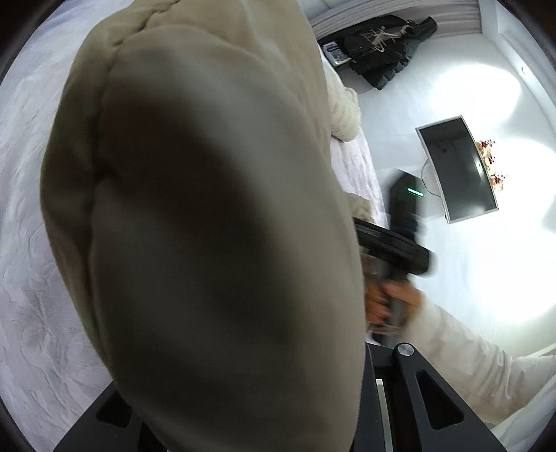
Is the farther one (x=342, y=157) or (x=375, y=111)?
(x=375, y=111)

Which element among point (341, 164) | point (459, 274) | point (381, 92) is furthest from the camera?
point (381, 92)

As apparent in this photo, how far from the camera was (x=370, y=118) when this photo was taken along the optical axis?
1511 mm

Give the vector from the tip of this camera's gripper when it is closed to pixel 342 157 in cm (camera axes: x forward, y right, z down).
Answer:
(49.9, 19.9, -28.9)

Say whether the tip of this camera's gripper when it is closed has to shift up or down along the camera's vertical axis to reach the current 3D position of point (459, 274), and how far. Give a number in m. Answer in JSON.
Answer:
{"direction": "down", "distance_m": 0.233}

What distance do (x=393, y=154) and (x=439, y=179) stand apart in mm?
425

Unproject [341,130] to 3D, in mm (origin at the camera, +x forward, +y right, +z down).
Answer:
(563, 182, -315)

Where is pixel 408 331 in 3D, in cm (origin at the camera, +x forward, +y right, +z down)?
(24.0, 17.8, 13.0)

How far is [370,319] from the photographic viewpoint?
246 mm

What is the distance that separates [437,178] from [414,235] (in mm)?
1391

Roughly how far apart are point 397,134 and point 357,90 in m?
0.606

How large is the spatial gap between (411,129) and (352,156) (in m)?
1.120

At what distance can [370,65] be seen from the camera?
1.226 meters

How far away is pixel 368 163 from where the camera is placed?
0.801 metres

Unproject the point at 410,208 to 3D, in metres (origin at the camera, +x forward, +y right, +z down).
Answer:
(0.226, 0.159, -0.035)

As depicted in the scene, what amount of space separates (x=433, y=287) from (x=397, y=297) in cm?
145.9

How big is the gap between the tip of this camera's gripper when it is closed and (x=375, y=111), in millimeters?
1926

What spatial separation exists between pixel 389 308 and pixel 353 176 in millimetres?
516

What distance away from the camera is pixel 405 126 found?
1324mm

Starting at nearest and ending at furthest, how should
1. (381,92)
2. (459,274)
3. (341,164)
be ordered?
(341,164) < (459,274) < (381,92)

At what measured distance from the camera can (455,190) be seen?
1.095 meters

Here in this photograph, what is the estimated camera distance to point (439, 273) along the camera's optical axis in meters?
1.238

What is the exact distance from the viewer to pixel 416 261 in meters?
0.209

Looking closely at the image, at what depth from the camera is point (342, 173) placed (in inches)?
23.52

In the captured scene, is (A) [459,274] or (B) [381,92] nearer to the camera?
(A) [459,274]
